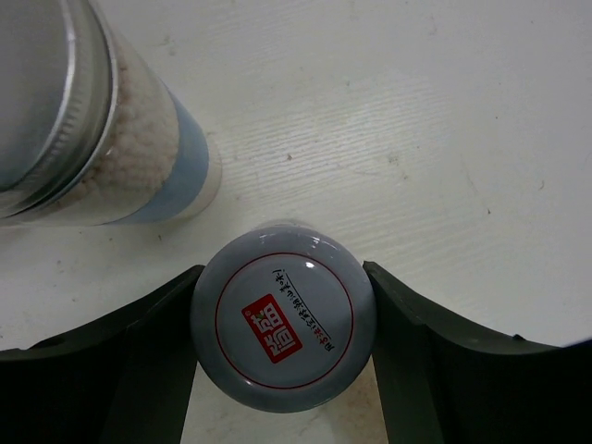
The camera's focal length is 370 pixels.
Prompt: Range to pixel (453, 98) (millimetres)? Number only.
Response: 213

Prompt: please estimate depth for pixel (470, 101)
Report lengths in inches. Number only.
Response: 8.4

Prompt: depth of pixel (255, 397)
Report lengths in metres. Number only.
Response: 0.114

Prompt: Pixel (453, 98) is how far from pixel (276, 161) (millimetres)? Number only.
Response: 111

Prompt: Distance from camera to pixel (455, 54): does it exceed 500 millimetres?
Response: No.

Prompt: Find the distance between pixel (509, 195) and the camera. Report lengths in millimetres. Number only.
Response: 216

